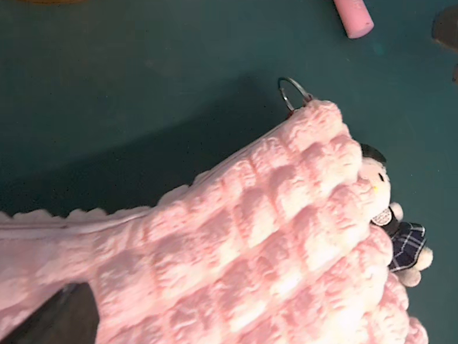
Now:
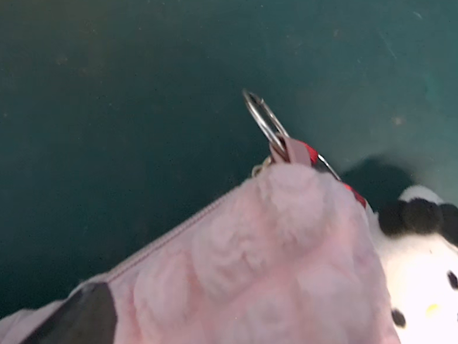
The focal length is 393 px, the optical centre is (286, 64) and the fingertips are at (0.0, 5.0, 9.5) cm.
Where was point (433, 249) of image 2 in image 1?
[370, 158]
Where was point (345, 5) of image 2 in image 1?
[311, 50]
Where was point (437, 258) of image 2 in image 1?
[372, 162]
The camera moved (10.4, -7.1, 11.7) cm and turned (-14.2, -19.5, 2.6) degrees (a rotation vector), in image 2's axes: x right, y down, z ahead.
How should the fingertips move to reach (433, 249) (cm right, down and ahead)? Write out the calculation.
Same point in image 1: (370, 158)
Lens distortion: small
Corrected for the turn = (370, 158) rotated by (14.2, 19.5, -2.6) degrees = (526, 57)
Shift in y = 57 - 249 = -192 px
Pixels from centre = 57 - 64 = -7 px
Depth = (focal length * move down - pixels from centre * move ahead) / shift = (393 * (-7.1) - (-7) * 11.7) / (-192) = (-2790.3 - (-81.9)) / (-192) = -2708.4 / (-192) = 14.1 cm
Right of the camera ≈ 5.3 cm
Down from the camera ≈ 6.2 cm
Offset = (right, down, depth) - fingertips = (5.3, 6.2, 14.1) - (0.0, 5.0, 9.5) = (5.3, 1.2, 4.6) cm
Would closing now pinch that exact spot? no
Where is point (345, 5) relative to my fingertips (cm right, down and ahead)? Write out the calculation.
Same point in image 1: (311, 50)
Lens distortion: small
Corrected for the turn = (311, 50) rotated by (14.2, 19.5, -2.6) degrees = (456, -62)
Shift in x = 456 - 345 = 111 px
Pixels from centre = 456 - 286 = 170 px
Depth = (focal length * move right - pixels from centre * move ahead) / shift = (393 * 10.4 - 170 * 11.7) / 111 = (4087.2 - 1989) / 111 = 2098.2 / 111 = 18.9 cm
Right of the camera ≈ 2.8 cm
Down from the camera ≈ -2.6 cm
Offset = (right, down, depth) - fingertips = (2.8, -2.6, 18.9) - (0.0, 5.0, 9.5) = (2.8, -7.6, 9.4) cm
Would closing now pinch that exact spot? no
